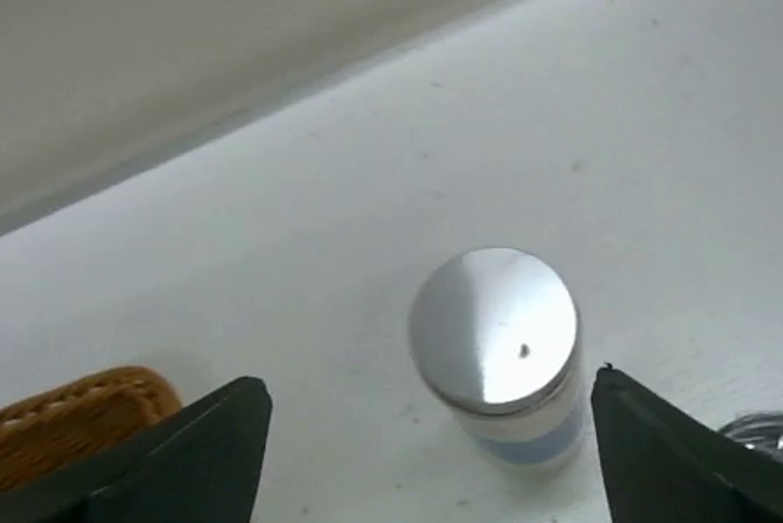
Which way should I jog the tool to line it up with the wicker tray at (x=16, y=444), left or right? left
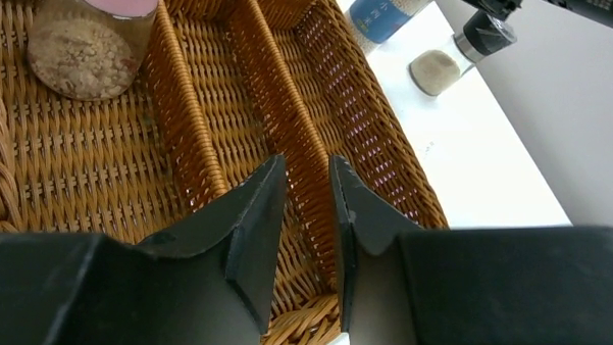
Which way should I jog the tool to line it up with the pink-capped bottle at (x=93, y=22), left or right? left
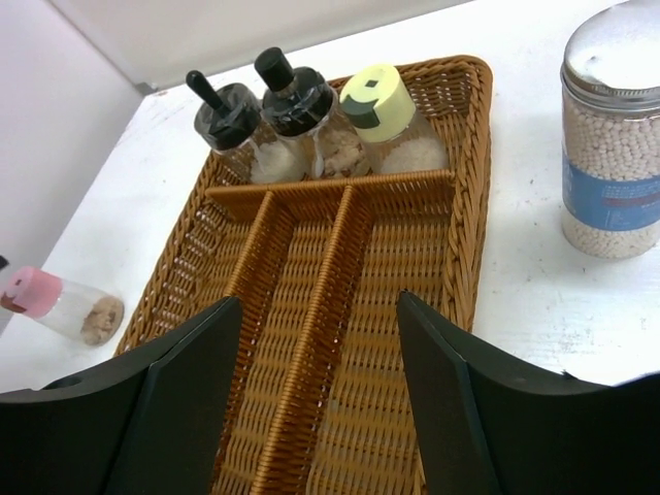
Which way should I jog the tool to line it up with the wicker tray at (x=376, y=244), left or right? right
